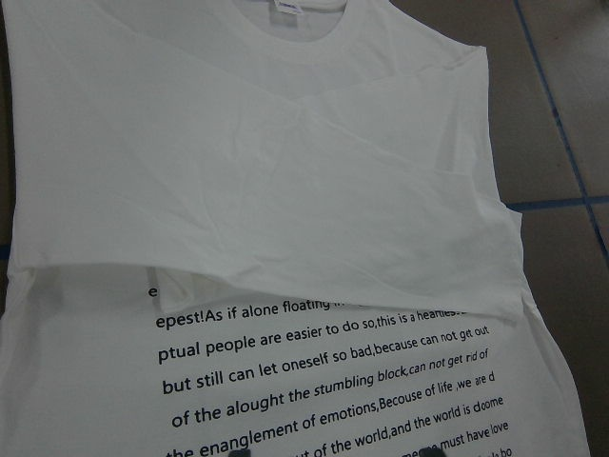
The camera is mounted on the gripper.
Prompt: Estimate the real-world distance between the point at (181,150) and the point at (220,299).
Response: 124 millimeters

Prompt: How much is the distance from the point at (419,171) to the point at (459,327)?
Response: 162 millimeters

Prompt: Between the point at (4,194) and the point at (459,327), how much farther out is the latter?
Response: 132 millimeters

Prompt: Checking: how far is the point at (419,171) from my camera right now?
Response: 464 millimeters

